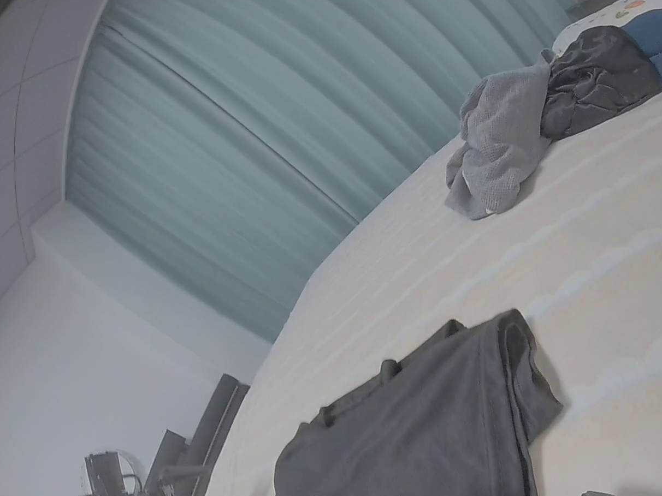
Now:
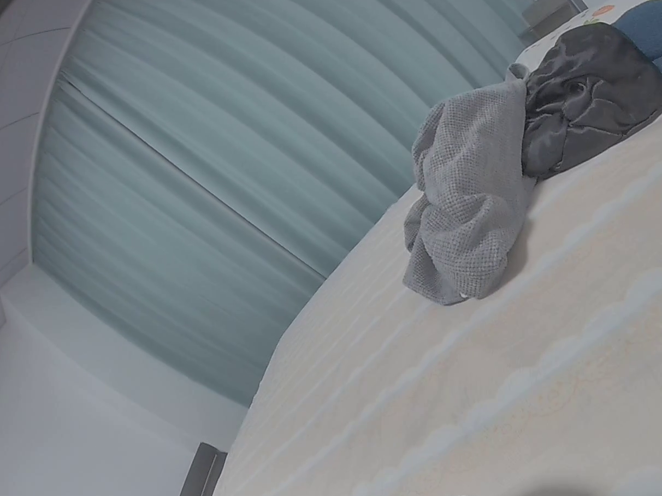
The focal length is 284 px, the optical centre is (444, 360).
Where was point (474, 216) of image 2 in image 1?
[500, 157]
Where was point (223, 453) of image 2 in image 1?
[244, 384]
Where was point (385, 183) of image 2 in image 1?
[421, 136]
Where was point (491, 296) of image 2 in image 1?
[506, 212]
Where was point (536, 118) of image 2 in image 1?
[554, 94]
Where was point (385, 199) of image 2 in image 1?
[421, 150]
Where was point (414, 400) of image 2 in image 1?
[447, 274]
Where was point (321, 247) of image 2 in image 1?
[356, 192]
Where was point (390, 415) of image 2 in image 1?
[428, 287]
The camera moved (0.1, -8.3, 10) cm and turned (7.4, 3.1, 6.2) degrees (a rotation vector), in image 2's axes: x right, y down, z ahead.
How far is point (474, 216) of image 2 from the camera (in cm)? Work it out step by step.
Same point in image 1: (500, 157)
Lens distortion: too large to triangulate
Depth by eye: about 18.9 cm
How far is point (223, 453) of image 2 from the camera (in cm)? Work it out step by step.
Same point in image 1: (244, 384)
Lens distortion: too large to triangulate
Depth by eye: about 185.6 cm
